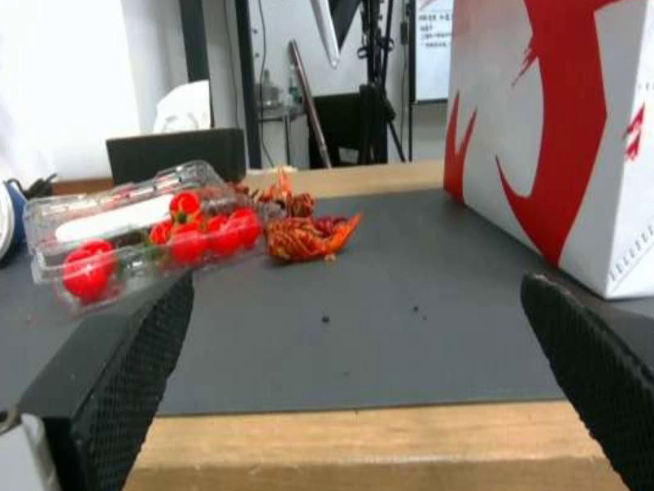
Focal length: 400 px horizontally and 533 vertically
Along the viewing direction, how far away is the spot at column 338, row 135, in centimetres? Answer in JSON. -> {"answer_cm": 278.5}
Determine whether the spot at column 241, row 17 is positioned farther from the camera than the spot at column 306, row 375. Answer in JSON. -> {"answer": true}
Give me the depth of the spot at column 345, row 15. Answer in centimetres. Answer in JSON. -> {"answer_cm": 133.6}
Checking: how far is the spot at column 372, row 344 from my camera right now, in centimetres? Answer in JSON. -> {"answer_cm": 23.6}
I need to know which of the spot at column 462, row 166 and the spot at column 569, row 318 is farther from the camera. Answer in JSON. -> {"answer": "spot at column 462, row 166"}
